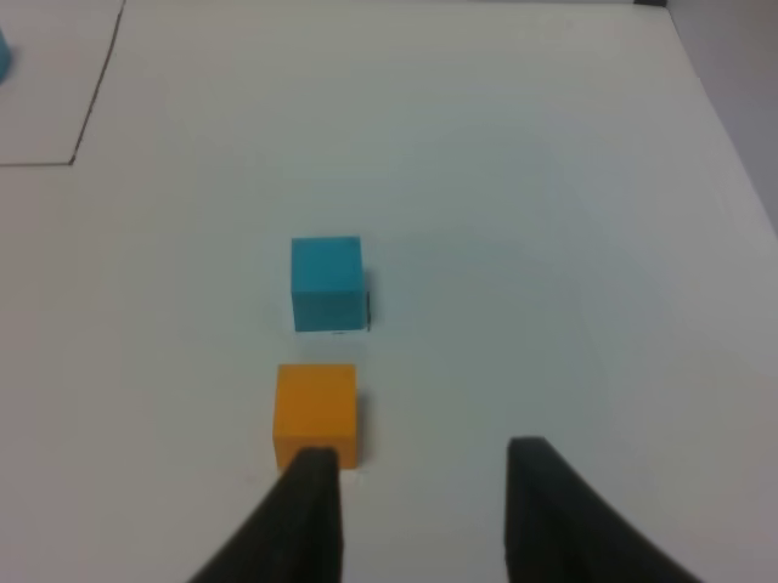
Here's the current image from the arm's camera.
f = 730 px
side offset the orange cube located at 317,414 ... Left: 3.7cm.
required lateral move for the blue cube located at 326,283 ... Left.
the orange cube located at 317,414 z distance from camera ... 35.4cm.
